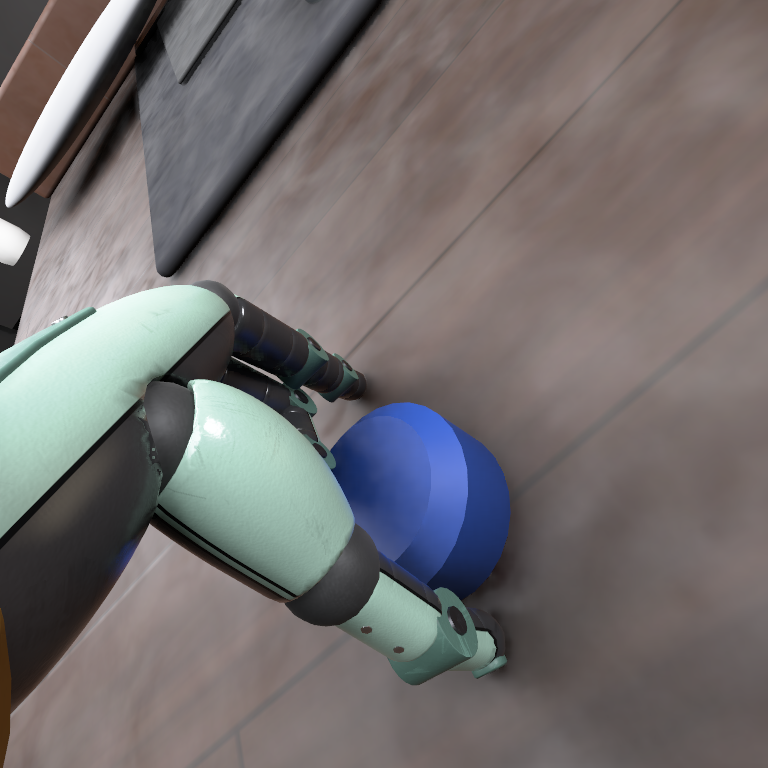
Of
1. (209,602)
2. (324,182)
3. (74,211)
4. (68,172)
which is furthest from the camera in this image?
(68,172)

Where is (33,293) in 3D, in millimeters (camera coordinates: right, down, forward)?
(-516, -133, 749)

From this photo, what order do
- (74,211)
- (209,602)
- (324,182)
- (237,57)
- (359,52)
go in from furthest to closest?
(74,211) > (237,57) > (359,52) > (324,182) > (209,602)

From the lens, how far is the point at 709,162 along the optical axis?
131 millimetres

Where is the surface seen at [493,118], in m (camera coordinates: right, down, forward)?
(0.042, -0.102, 0.196)

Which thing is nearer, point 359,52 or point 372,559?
point 372,559

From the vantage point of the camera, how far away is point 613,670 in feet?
0.338

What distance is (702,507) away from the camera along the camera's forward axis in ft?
0.340

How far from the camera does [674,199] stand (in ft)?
0.438

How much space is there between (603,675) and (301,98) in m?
0.335

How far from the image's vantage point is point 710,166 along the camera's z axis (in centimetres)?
13.0

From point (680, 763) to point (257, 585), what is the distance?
0.270 ft

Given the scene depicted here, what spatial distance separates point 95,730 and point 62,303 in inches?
20.01

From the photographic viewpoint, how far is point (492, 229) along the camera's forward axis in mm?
174

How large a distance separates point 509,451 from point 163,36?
2.760 ft

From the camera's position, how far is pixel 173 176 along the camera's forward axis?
41.8cm

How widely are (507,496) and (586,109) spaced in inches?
5.05

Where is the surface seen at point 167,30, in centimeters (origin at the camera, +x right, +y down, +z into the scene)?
(-30.2, -49.4, 71.1)

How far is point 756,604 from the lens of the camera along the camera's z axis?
0.093 m

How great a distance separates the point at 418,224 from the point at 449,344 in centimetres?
6.2

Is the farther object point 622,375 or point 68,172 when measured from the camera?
point 68,172

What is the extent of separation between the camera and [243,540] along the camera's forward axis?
76mm

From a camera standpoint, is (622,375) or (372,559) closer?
(372,559)
